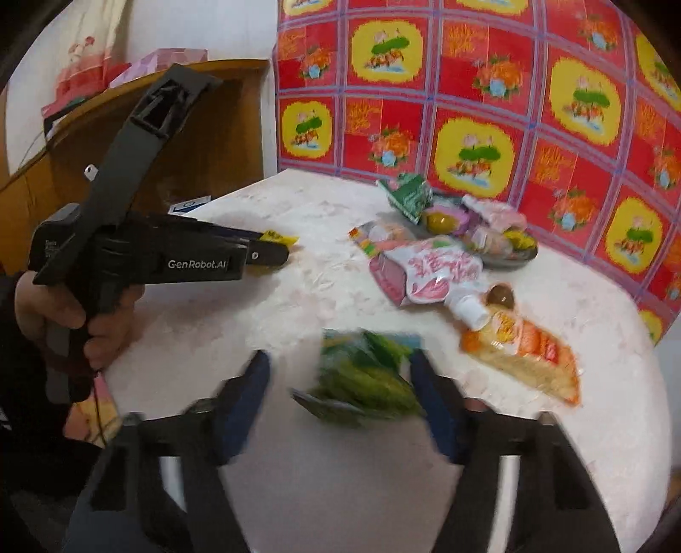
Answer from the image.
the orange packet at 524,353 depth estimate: 124 millimetres
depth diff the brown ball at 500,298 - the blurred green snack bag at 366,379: 65 millimetres
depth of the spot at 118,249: 77 millimetres
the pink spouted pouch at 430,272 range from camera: 159 millimetres
